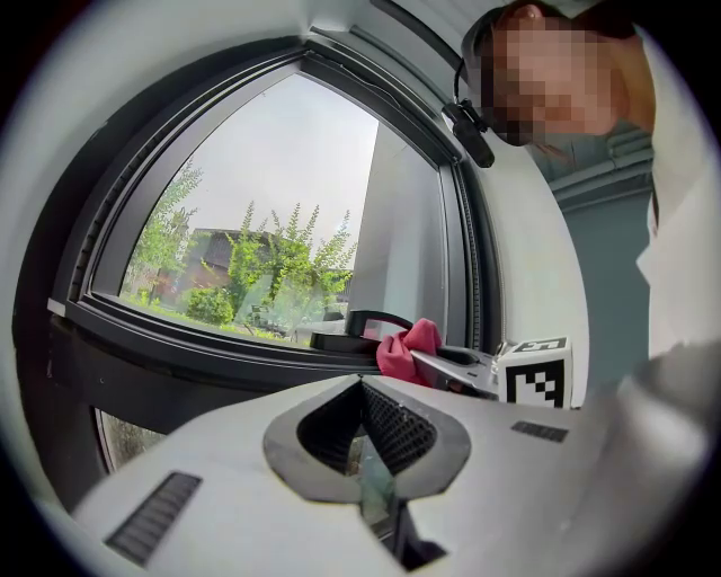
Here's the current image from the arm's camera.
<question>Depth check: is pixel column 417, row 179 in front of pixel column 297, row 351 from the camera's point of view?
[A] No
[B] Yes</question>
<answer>[A] No</answer>
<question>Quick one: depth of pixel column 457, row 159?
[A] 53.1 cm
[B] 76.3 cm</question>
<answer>[A] 53.1 cm</answer>
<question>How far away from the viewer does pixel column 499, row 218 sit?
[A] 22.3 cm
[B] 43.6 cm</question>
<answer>[B] 43.6 cm</answer>
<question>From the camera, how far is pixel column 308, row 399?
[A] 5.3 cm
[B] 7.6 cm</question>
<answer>[B] 7.6 cm</answer>
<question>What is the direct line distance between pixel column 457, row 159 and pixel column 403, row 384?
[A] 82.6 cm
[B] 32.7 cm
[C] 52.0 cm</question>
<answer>[A] 82.6 cm</answer>
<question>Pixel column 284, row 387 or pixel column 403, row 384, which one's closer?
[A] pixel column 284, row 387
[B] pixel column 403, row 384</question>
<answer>[B] pixel column 403, row 384</answer>
